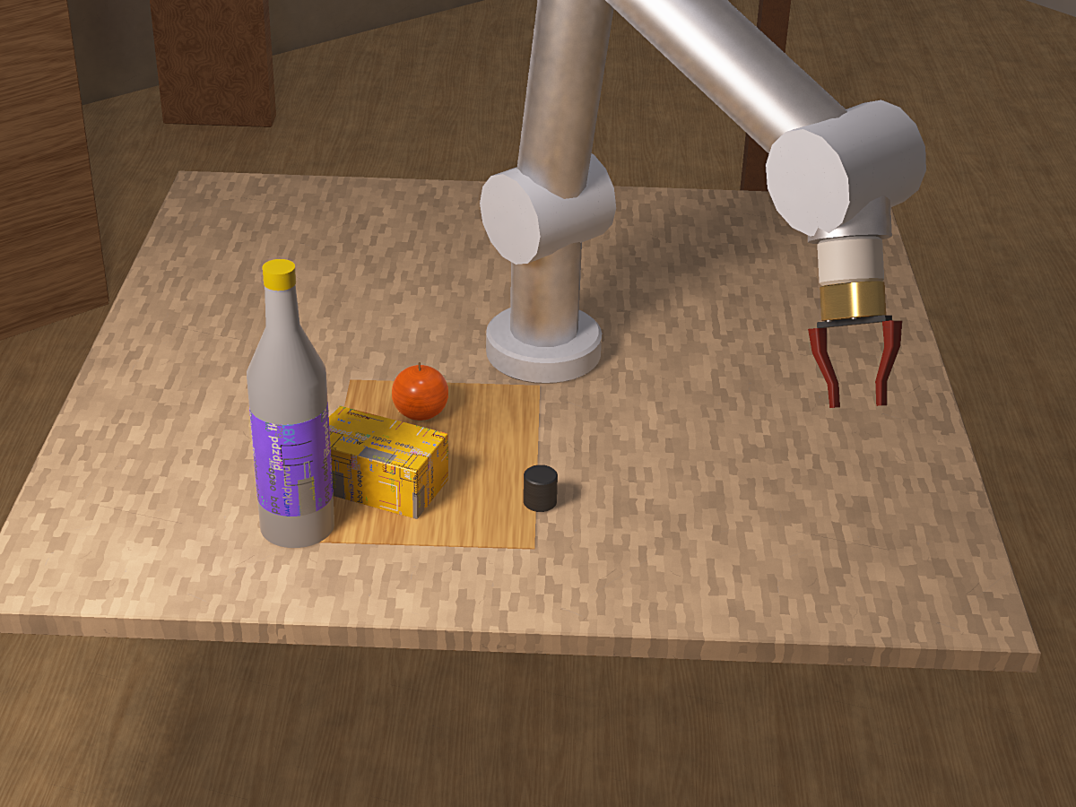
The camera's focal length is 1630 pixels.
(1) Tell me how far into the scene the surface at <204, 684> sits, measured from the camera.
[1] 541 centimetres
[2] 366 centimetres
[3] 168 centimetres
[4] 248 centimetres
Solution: 4
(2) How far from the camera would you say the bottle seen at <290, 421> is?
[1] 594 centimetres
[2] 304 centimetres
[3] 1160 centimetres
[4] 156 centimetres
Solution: 4
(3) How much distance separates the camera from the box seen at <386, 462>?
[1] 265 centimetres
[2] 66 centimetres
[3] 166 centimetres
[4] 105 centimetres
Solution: 3
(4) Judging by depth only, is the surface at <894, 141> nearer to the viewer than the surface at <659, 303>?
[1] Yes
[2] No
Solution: 1
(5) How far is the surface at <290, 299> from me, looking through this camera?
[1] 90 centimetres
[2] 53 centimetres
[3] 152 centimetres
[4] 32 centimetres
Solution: 3
